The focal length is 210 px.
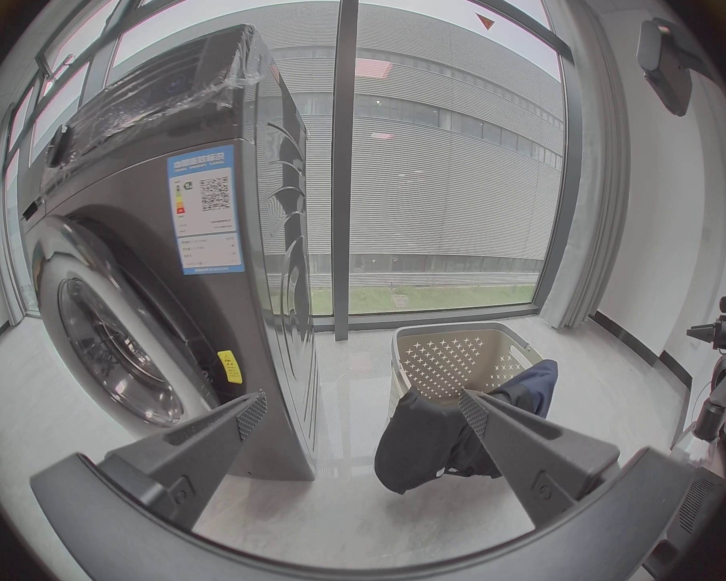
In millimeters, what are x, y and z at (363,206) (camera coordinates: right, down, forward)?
(4, -384, 915)

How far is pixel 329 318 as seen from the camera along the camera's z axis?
3.594 ft

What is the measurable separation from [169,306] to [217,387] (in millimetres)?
129

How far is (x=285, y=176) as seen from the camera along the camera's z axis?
268 millimetres

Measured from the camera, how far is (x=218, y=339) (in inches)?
7.84

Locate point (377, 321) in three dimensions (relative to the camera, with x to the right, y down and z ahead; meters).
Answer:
(0.080, 0.163, 1.104)

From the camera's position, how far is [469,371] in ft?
2.076

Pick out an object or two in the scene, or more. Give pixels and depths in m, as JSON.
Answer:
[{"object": "basket", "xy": [455, 356], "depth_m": 0.597}, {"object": "clothes", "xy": [431, 447], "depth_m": 0.318}]

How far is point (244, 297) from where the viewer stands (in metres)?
0.183

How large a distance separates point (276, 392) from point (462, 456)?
0.407m

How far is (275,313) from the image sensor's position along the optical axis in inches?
9.28

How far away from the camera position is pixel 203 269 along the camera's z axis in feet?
0.537

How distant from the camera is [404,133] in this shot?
791 millimetres

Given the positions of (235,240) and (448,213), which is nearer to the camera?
(235,240)

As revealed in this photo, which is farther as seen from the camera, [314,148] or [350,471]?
[314,148]

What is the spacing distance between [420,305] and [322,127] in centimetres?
102.6

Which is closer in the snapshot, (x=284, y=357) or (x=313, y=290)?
(x=284, y=357)

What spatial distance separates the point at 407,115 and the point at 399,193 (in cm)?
37.4
